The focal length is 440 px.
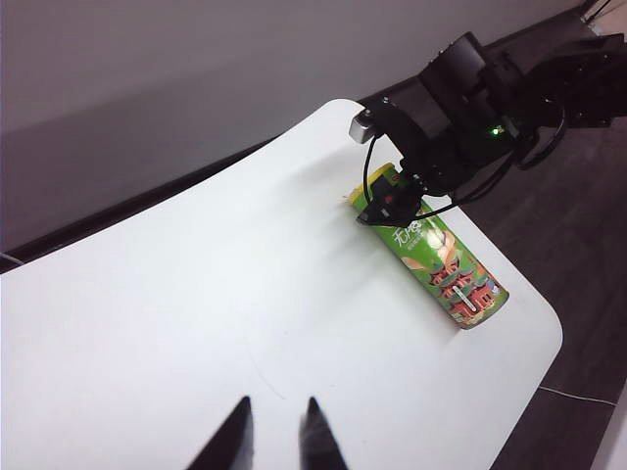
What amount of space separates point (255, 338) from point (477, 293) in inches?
9.88

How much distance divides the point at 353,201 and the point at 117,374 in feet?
1.041

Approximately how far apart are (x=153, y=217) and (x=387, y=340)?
0.285 metres

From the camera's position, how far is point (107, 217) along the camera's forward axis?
3.573ft

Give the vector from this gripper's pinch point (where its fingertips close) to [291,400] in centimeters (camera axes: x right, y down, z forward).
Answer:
(-2.0, 12.0, 33.3)

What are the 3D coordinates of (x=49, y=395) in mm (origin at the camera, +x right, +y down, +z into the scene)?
(-220, 129, 361)

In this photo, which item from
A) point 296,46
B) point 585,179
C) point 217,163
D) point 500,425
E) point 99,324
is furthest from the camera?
point 585,179

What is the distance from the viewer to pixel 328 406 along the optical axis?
43.7 centimetres

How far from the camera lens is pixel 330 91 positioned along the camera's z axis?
1.358 m

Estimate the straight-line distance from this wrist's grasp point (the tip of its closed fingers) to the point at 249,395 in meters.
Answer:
0.345

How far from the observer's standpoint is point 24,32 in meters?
0.589

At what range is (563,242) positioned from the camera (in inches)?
70.98

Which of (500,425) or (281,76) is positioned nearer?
(500,425)

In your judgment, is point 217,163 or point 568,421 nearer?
point 217,163

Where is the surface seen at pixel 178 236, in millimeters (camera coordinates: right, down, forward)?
(-150, 0, 466)

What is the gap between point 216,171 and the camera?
1.269 m

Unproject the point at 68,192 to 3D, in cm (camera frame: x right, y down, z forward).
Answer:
(-52.1, -9.0, 91.8)

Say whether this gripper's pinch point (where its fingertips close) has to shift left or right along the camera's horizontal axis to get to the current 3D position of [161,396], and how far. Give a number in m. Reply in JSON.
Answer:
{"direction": "left", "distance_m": 0.131}

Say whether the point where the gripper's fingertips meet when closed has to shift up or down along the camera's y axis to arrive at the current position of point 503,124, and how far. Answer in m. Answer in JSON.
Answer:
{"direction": "up", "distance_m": 0.136}

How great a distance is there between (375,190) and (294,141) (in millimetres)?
149

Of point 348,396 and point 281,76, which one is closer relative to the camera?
point 348,396

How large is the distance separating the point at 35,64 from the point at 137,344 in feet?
1.588

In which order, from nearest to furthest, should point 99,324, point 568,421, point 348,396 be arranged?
1. point 99,324
2. point 348,396
3. point 568,421

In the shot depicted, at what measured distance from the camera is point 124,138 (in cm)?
90.0

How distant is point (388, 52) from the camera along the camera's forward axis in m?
1.413

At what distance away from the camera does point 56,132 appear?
770 millimetres

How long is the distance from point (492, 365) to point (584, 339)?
4.280 feet
